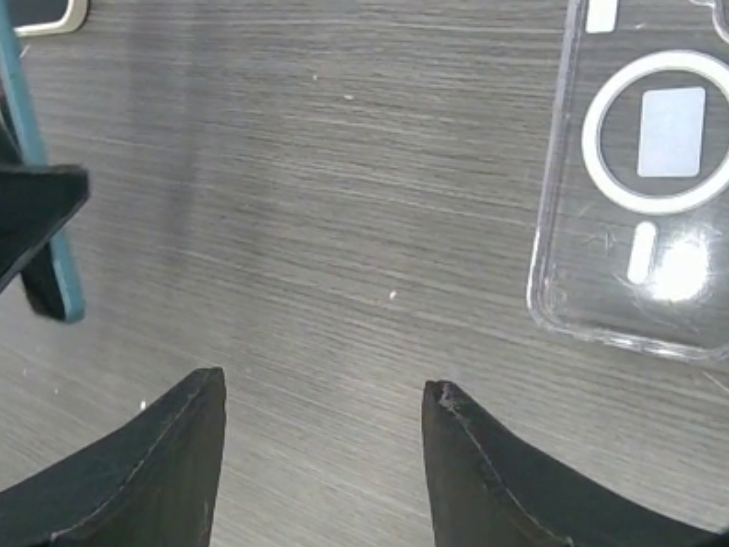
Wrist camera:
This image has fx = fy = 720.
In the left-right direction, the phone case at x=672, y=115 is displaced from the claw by 12.0 cm to the right.
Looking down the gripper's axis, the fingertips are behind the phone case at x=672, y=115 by 12.9 cm.
